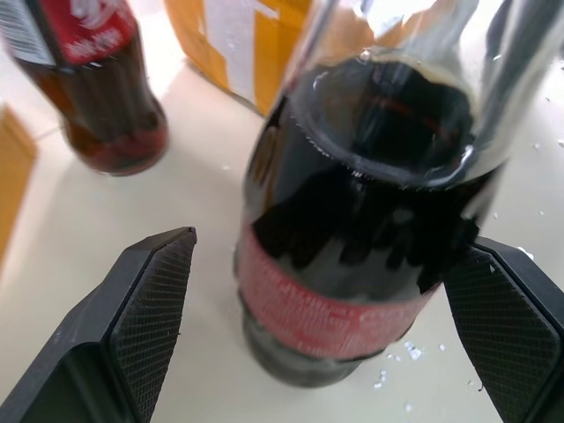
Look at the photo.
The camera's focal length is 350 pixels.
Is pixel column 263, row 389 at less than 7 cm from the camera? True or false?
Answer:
false
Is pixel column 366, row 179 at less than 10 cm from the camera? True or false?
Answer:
true
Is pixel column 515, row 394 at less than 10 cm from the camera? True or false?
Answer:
true
